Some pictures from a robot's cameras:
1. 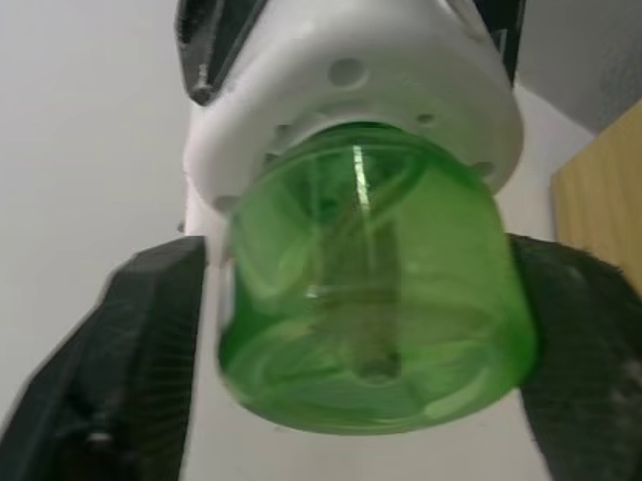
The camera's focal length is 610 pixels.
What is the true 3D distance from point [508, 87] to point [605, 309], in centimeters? Approx. 3.8 centimeters
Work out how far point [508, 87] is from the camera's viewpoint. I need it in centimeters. Approx. 9.5 centimeters
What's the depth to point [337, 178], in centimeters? Approx. 8.2 centimeters
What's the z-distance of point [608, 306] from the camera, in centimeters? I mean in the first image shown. Approx. 7.6 centimeters
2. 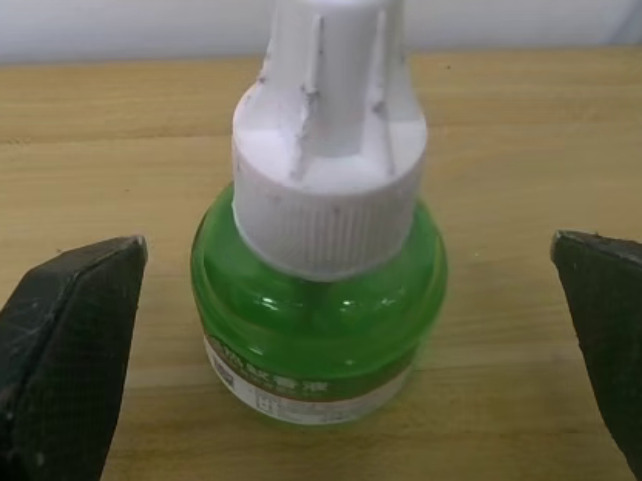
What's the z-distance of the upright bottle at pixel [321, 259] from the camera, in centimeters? Approx. 8.0 centimeters
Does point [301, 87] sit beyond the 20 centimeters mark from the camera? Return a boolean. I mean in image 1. False
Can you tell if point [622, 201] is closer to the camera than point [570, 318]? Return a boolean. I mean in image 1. False
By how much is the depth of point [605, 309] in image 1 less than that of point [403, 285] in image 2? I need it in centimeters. 2.0 centimeters
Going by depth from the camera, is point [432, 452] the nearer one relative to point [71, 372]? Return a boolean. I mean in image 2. False
